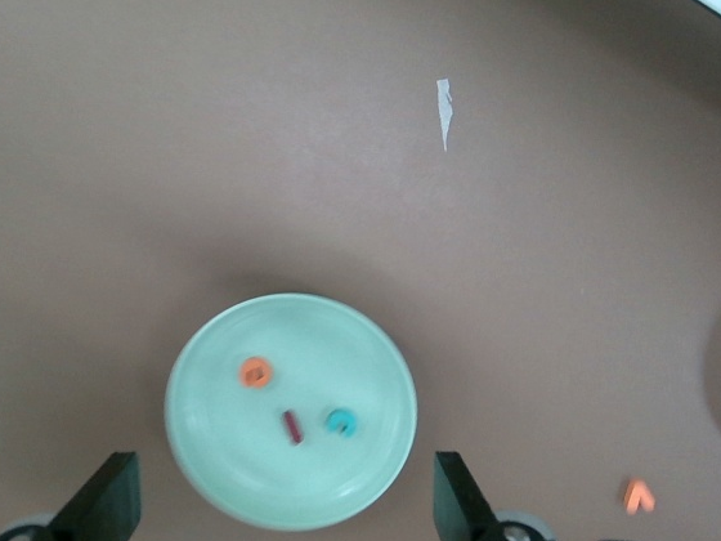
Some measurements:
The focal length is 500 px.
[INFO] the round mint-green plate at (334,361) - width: 19.9 cm.
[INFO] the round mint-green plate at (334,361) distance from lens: 40.7 cm.
